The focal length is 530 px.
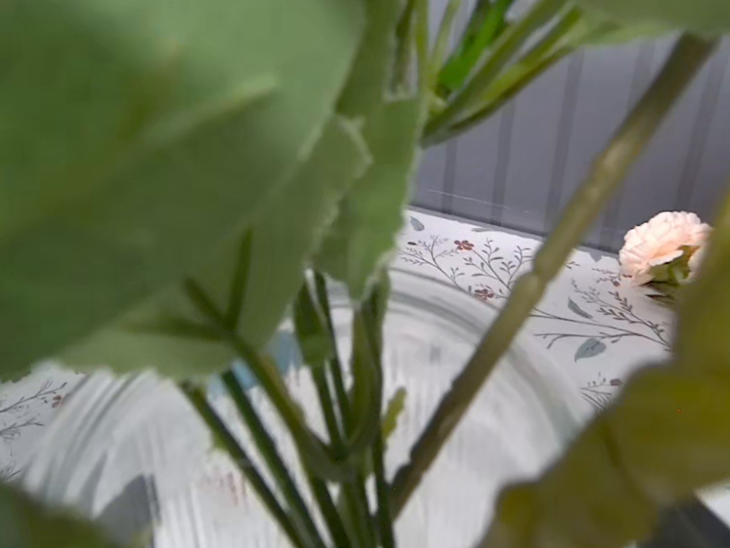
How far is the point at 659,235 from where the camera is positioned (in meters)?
0.404

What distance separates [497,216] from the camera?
570 mm

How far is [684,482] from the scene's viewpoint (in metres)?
0.051

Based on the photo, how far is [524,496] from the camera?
66mm

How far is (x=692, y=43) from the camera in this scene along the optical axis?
77 mm

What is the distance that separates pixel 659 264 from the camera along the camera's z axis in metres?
0.418

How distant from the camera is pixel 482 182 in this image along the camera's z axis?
1.842 ft

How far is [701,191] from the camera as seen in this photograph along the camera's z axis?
0.460 m

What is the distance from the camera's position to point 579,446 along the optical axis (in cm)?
5.9
